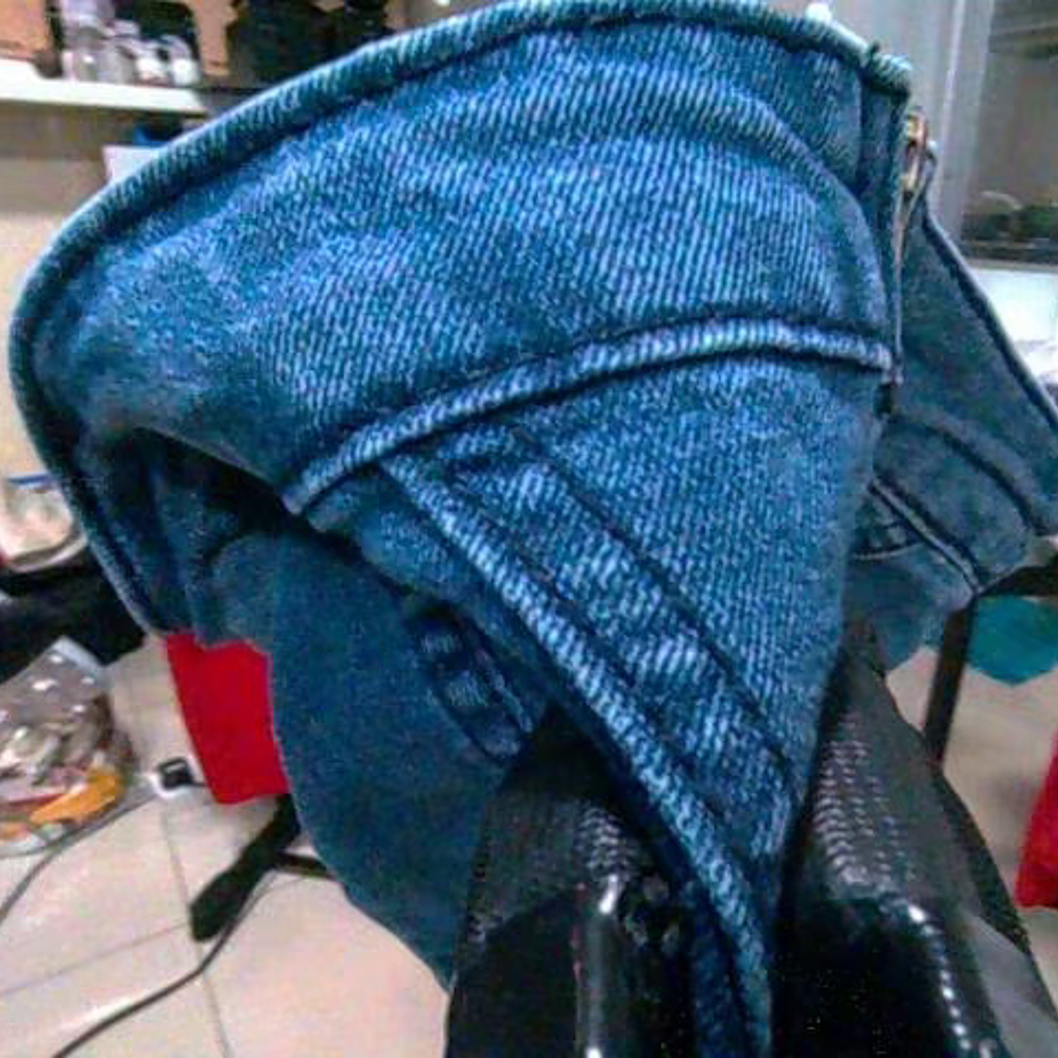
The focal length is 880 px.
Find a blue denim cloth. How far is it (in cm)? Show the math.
Pixel: (461, 384)
Endpoints: (360, 53), (786, 837)
Size in pixels = √((786 − 360)² + (837 − 53)²) = 892 px
Real size ≈ 6.8 cm
Depth = focal length × real size / size in pixels = 880 × 6.8 / 892 = 6.7 cm
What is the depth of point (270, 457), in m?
0.077
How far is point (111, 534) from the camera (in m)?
0.120
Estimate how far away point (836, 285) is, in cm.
7.8
